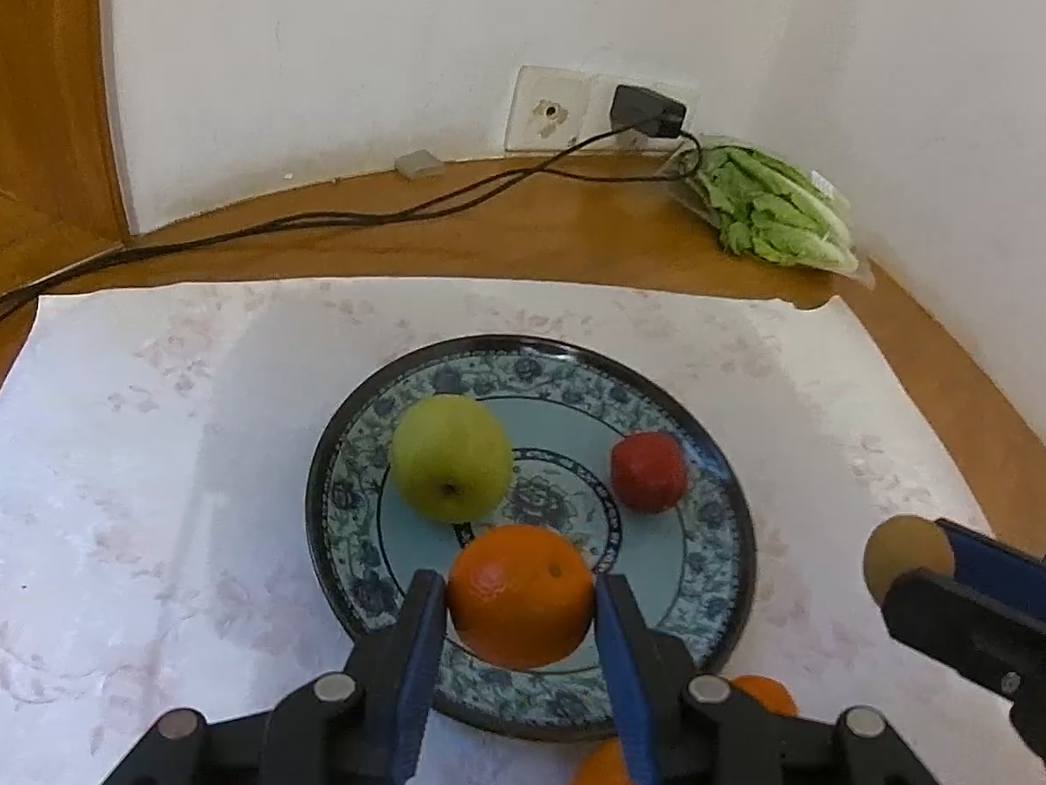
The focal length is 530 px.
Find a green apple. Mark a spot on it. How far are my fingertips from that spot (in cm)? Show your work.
Where the fingertips would meet: pixel (514, 589), depth ≈ 13.1 cm
Green apple: pixel (452, 454), depth ≈ 17.2 cm
Forward = object depth - fingertip depth = 17.2 - 13.1 = 4.1 cm
Right of the fingertips ≈ -2.0 cm
Down from the fingertips ≈ -3.3 cm
Total distance = √(forward² + right² + down²) = √(4.1² + (-2.0)² + (-3.3)²) = 5.6 cm
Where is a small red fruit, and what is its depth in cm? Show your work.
Position in the image: (646, 462)
Opposite edges: (644, 433), (653, 512)
Span in the image = √((653 - 644)² + (512 - 433)²) = 80 px
Actual span ≈ 3.1 cm
Distance = focal length · actual span / span in the image = 530 · 3.1 / 80 = 20.5 cm
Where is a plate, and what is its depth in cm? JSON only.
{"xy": [563, 403], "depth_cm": 24.4}
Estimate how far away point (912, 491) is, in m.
0.270
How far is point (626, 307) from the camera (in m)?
0.318
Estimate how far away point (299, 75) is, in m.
0.284
